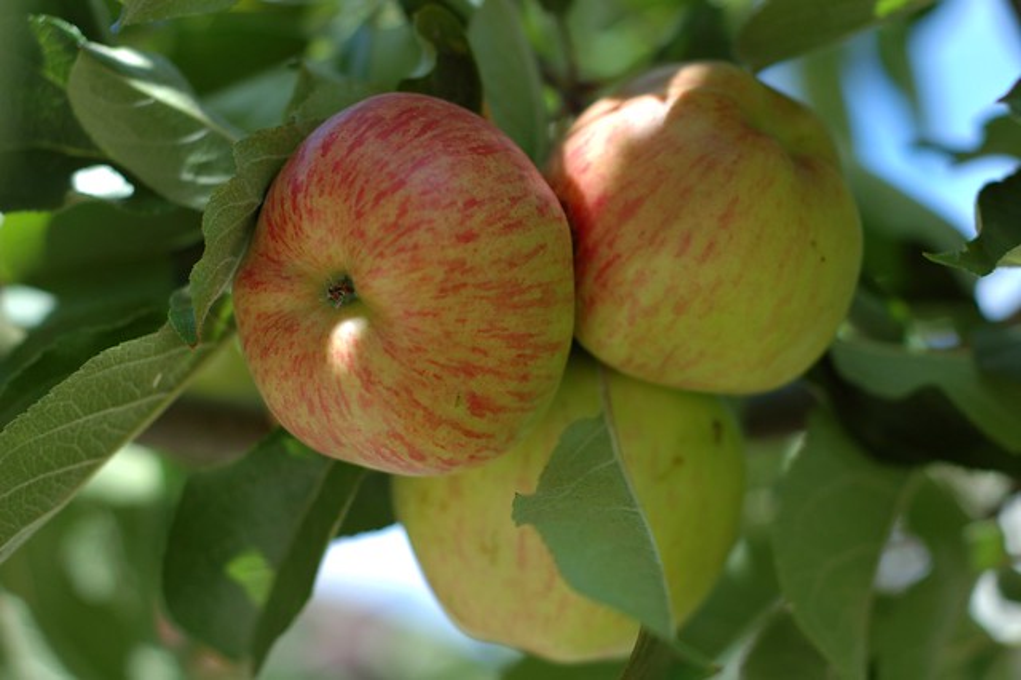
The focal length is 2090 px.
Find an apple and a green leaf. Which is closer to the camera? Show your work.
Apple: pixel (409, 288), depth ≈ 37.9 cm
Green leaf: pixel (252, 543), depth ≈ 47.5 cm
Depths: 37.9 < 47.5
Closer to the camera: apple
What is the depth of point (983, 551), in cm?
58.7
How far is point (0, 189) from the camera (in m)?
0.444
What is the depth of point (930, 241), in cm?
56.4
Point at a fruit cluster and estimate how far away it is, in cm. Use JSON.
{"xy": [503, 297], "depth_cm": 38.4}
